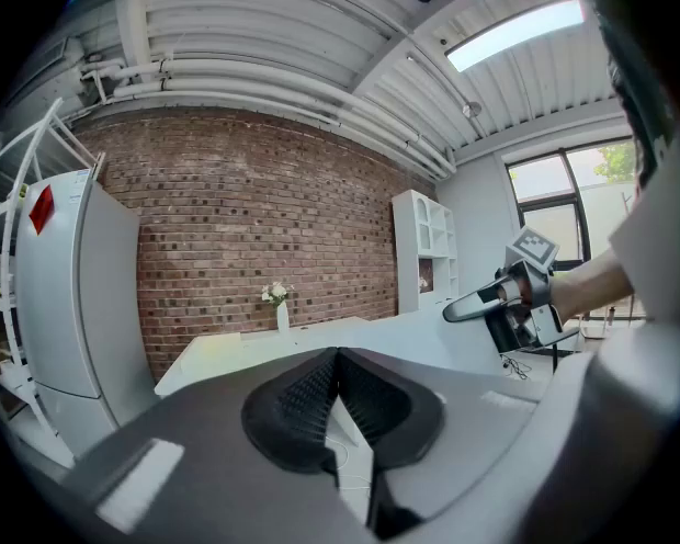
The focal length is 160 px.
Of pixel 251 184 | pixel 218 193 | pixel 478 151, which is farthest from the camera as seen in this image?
pixel 478 151

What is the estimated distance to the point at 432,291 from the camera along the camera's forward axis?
204.4cm

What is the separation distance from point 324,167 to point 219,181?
0.892 m

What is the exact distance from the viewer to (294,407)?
6.3 cm

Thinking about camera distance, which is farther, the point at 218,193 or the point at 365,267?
the point at 365,267

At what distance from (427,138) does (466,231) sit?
1.504 metres

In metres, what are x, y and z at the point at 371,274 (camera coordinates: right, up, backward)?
(0.304, -0.027, -1.596)

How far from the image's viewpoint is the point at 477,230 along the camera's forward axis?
6.547ft

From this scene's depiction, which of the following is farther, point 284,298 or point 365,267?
point 365,267

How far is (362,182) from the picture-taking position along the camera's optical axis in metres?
1.604

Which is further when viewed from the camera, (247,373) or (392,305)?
(392,305)

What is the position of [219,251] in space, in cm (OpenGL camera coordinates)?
(-78.7, 13.1, -94.7)

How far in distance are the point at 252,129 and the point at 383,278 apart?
183.9cm

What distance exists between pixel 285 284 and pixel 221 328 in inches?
21.15

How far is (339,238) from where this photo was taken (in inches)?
56.10

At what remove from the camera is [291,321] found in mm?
1180

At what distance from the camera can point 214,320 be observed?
0.909 meters

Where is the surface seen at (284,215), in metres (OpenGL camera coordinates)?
(-0.419, 0.427, -1.182)

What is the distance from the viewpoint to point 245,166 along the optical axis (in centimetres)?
102.2

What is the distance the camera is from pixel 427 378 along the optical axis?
64mm

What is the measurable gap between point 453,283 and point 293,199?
7.330 ft

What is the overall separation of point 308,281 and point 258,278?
374 mm

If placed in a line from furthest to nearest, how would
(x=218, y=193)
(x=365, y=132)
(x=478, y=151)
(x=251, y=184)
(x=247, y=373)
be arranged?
1. (x=478, y=151)
2. (x=365, y=132)
3. (x=251, y=184)
4. (x=218, y=193)
5. (x=247, y=373)
